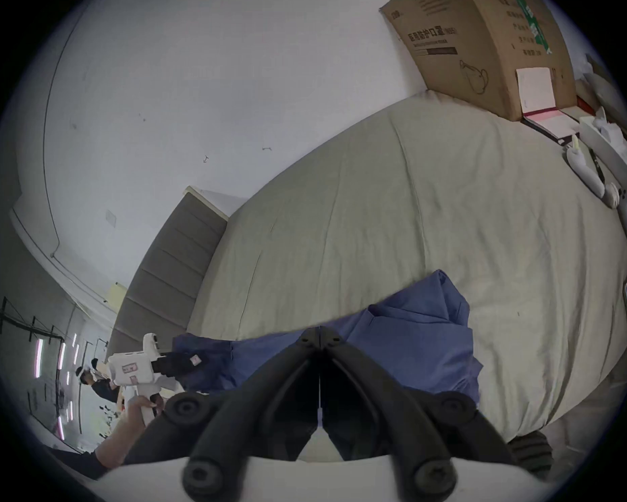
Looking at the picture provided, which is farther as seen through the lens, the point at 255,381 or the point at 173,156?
the point at 173,156

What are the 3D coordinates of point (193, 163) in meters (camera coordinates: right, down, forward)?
(-0.766, -0.554, 0.981)

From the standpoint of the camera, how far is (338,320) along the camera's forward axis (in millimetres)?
313

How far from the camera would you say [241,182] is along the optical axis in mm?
1120

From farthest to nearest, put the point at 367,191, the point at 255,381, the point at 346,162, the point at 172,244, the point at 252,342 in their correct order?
the point at 172,244
the point at 346,162
the point at 367,191
the point at 252,342
the point at 255,381

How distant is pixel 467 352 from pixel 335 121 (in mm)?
1045

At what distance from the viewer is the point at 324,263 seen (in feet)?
1.37

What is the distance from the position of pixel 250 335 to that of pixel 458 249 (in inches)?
19.16

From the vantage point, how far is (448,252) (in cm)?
25.2

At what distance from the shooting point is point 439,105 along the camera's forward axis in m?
0.48

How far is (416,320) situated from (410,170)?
0.35 metres

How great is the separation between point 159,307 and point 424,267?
1043mm

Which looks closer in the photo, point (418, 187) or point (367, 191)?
point (418, 187)

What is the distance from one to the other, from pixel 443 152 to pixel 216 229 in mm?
1270

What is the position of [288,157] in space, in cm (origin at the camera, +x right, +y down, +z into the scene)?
(-14.7, -53.1, 100.2)

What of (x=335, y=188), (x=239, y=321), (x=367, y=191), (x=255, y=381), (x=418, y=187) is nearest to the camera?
(x=255, y=381)

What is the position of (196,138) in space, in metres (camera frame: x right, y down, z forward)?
(-0.687, -0.655, 0.865)

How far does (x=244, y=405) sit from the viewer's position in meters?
0.05

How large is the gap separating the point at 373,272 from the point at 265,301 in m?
0.29

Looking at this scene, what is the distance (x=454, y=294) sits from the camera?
0.684ft

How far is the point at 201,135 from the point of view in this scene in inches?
33.61

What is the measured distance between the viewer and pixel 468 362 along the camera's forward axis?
0.15 m

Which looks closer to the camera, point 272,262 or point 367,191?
point 367,191
